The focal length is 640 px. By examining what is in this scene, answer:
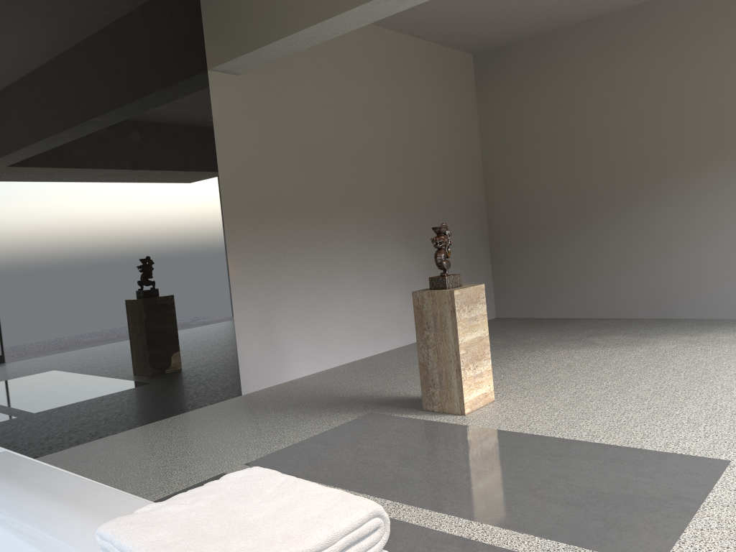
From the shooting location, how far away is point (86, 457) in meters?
3.42

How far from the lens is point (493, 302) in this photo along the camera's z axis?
24.0ft

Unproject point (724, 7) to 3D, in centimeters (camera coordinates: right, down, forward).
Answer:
(311, -229, 557)

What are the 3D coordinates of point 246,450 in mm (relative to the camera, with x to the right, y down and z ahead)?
(-627, 929, 3279)

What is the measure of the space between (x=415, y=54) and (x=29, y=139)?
3953 millimetres

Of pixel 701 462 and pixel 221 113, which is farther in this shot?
pixel 221 113

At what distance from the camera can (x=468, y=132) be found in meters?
7.07

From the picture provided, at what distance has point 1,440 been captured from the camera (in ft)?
11.1

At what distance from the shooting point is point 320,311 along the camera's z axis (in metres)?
5.20

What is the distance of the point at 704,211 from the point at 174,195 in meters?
4.64

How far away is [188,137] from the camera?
170 inches

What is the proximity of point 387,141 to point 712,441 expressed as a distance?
13.0 ft

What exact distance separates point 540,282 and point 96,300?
4698 millimetres

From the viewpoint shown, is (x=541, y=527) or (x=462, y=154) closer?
(x=541, y=527)

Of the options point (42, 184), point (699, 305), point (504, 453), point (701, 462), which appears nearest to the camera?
point (701, 462)

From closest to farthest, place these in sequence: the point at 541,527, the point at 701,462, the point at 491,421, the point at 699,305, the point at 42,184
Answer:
the point at 541,527
the point at 701,462
the point at 491,421
the point at 42,184
the point at 699,305

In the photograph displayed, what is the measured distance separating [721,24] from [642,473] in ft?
15.5

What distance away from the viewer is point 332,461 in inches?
117

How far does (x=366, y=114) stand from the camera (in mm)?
5750

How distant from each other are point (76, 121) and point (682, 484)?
11.8 ft

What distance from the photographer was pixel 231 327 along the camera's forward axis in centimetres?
452

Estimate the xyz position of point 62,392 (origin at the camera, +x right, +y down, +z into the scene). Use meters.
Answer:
(-1.74, 0.70, 3.62)

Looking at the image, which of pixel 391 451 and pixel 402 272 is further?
pixel 402 272
